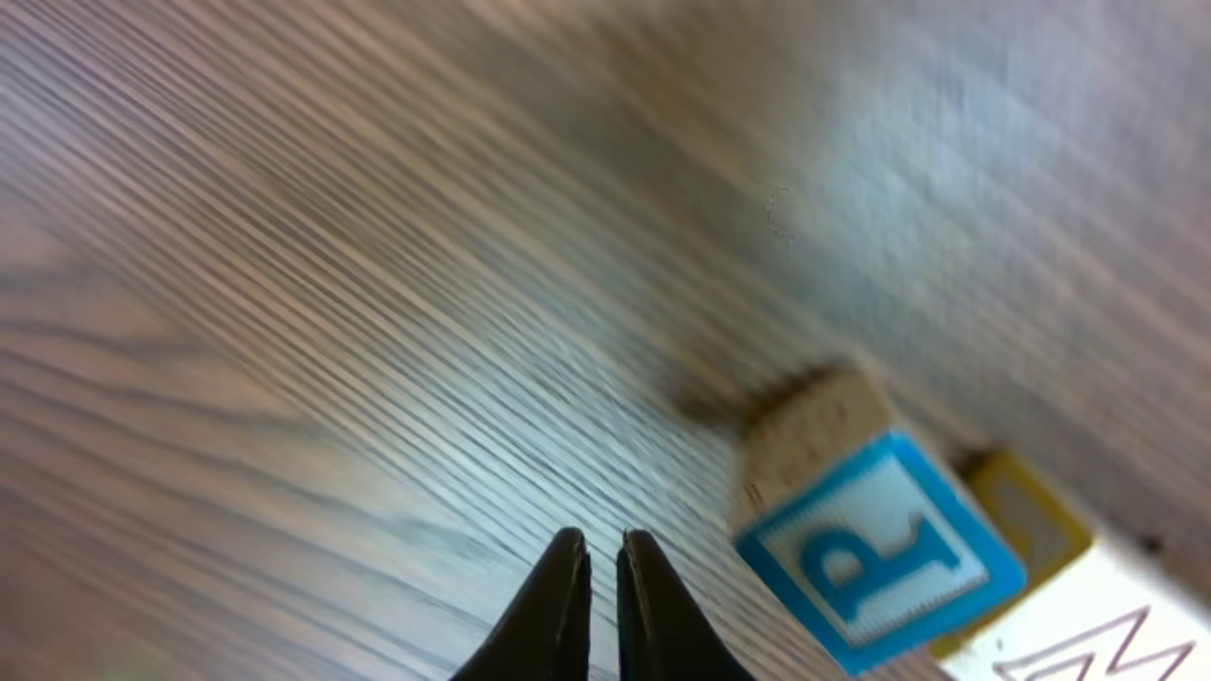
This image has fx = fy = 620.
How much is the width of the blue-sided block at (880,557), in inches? 1.2 inches
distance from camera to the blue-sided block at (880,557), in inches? 3.3 inches
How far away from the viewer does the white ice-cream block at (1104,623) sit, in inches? 3.2 inches
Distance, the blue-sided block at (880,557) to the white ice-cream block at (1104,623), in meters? 0.030 meters
